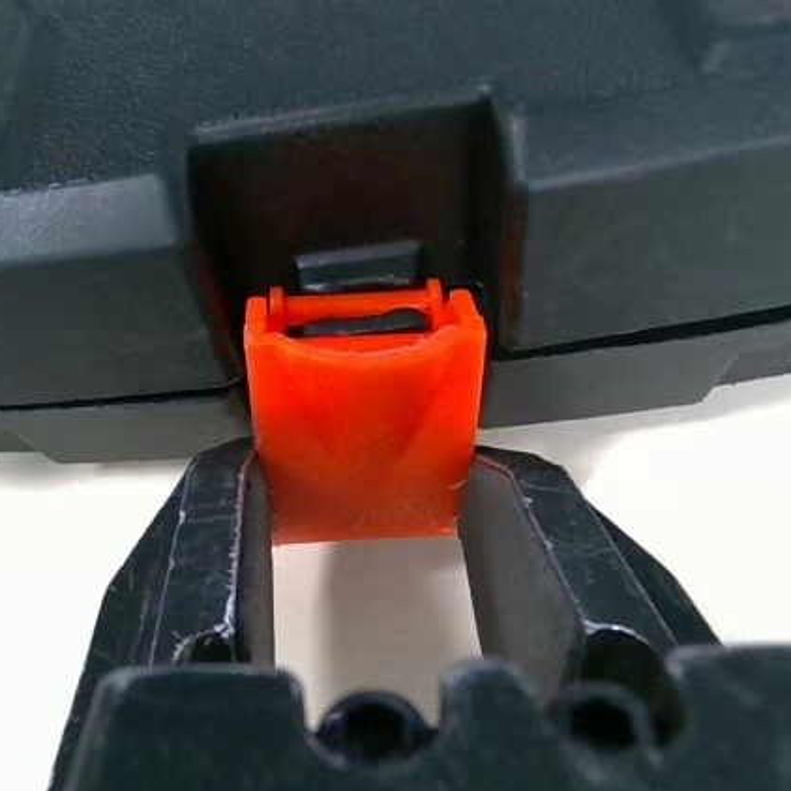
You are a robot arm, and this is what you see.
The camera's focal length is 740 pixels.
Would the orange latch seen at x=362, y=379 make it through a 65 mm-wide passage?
Yes
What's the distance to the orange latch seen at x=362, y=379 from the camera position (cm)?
8.4
